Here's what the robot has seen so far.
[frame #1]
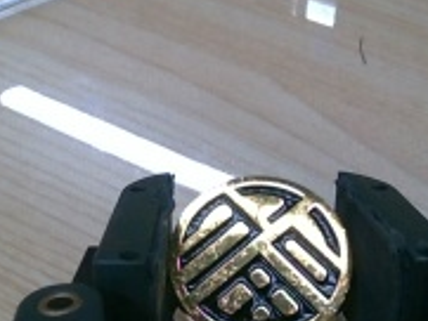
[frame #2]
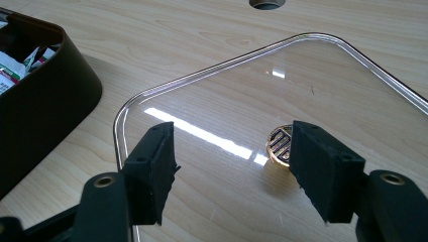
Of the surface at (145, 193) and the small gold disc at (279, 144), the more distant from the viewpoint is the small gold disc at (279, 144).
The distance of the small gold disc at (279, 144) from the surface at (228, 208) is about 5.7 centimetres.
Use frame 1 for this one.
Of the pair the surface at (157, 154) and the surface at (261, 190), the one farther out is the surface at (157, 154).
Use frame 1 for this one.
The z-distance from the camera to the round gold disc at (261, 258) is 7.6 centimetres.
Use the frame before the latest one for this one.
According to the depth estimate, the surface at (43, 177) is 13.4 centimetres from the camera.
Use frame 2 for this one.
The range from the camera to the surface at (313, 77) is 21.4 centimetres.
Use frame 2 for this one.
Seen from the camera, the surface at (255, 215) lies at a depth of 14.9 centimetres.
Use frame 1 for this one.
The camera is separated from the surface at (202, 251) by 7.8 centimetres.
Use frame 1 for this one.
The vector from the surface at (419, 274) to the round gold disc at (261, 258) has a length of 2.2 centimetres.
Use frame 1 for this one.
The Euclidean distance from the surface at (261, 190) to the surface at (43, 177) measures 7.5 centimetres.
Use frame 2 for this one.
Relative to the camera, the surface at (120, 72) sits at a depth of 25.2 centimetres.
